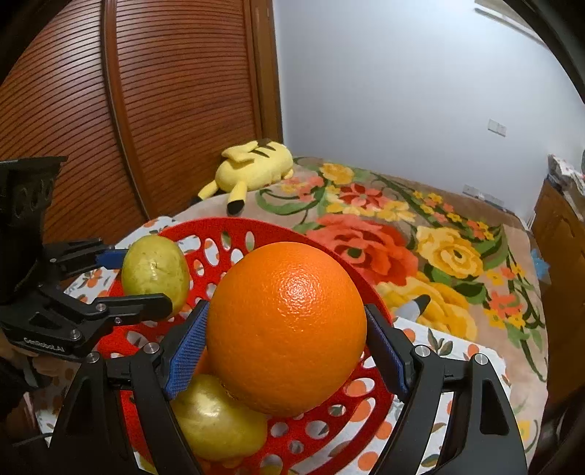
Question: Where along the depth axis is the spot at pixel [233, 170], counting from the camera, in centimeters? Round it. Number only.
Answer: 87

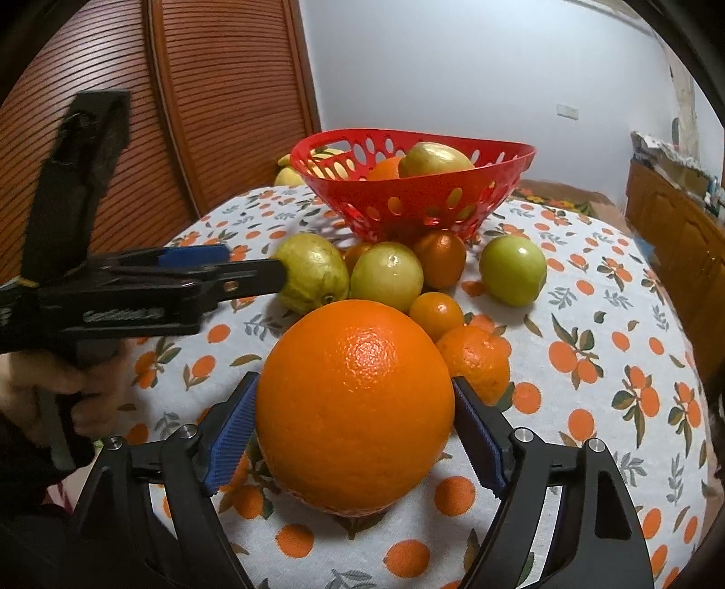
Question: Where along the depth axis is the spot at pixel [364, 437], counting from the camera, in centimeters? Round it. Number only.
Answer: 8

